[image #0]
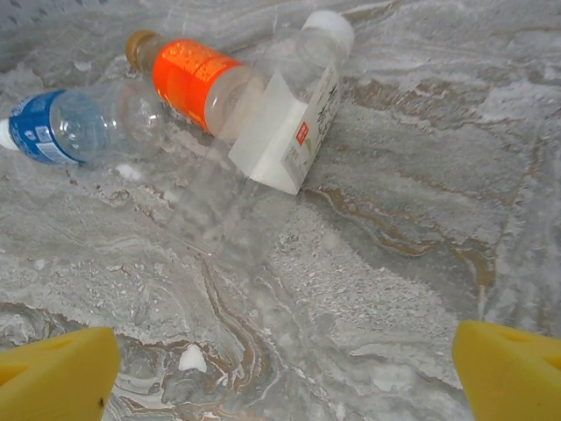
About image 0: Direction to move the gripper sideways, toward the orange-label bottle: left.
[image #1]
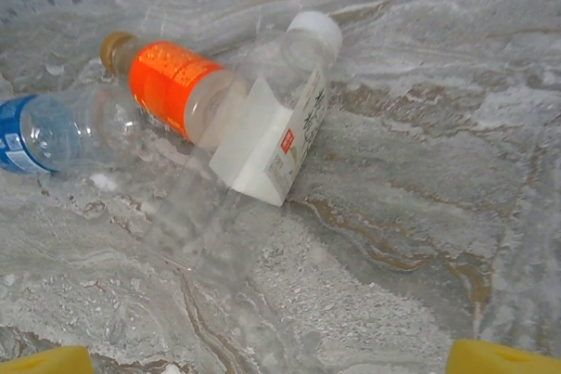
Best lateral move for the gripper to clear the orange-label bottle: right.
